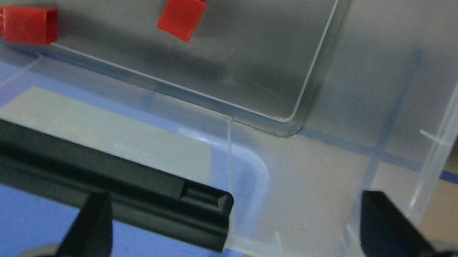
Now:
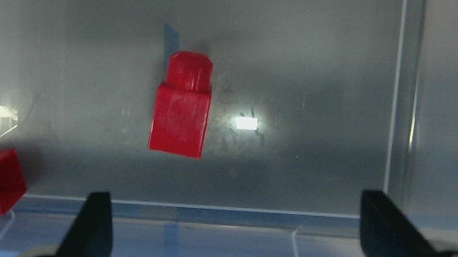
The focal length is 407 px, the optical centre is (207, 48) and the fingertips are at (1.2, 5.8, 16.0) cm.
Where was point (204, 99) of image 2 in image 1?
[202, 6]
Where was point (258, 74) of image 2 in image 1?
[238, 4]
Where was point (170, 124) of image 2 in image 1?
[175, 15]
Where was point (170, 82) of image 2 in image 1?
out of view
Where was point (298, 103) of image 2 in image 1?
[258, 31]
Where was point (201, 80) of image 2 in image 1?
out of view
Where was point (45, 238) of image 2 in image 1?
[65, 74]
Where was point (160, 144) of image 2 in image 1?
[164, 25]
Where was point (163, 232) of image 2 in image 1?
[144, 93]
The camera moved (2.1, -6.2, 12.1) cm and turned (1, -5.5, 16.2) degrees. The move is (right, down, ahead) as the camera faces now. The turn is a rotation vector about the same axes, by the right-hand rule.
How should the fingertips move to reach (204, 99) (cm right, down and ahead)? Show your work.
Same point in image 1: (202, 6)
Lens distortion: small
With the camera's turn undone = (202, 6) rotated by (-1, 5.5, -16.2) degrees = (230, 11)
Parallax in y = 11 − 99 = -88 px
Pixels from centre = 11 − 48 = -37 px
Depth = (focal length × move down − pixels from centre × move ahead) / parallax = (407 × (-6.2) − (-37) × 12.1) / (-88) = (-2523.4 − (-447.7)) / (-88) = -2075.7 / (-88) = 23.6 cm
Right of the camera = (x − centre x) × depth / focal length = (204 − 207) × 23.6 / 407 = -0.2 cm
Down from the camera = (y − centre y) × depth / focal length = (99 − 48) × 23.6 / 407 = 3.0 cm
From the fingertips = (right, down, depth) − fingertips = (-0.2, 3.0, 23.6) − (1.2, 5.8, 16.0) = (-1.4, -2.8, 7.6) cm
Between the fingers? no
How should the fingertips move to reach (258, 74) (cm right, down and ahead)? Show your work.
Same point in image 1: (238, 4)
Lens distortion: small
With the camera's turn undone = (238, 4) rotated by (-1, 5.5, -16.2) degrees = (264, -2)
Parallax in y = -2 − 74 = -76 px
Pixels from centre = -2 − 48 = -50 px
Depth = (focal length × move down − pixels from centre × move ahead) / parallax = (407 × (-6.2) − (-50) × 12.1) / (-76) = (-2523.4 − (-605)) / (-76) = -1918.4 / (-76) = 25.2 cm
Right of the camera = (x − centre x) × depth / focal length = (258 − 207) × 25.2 / 407 = 3.2 cm
Down from the camera = (y − centre y) × depth / focal length = (74 − 48) × 25.2 / 407 = 1.6 cm
From the fingertips = (right, down, depth) − fingertips = (3.2, 1.6, 25.2) − (1.2, 5.8, 16.0) = (2.0, -4.2, 9.2) cm
Between the fingers? no
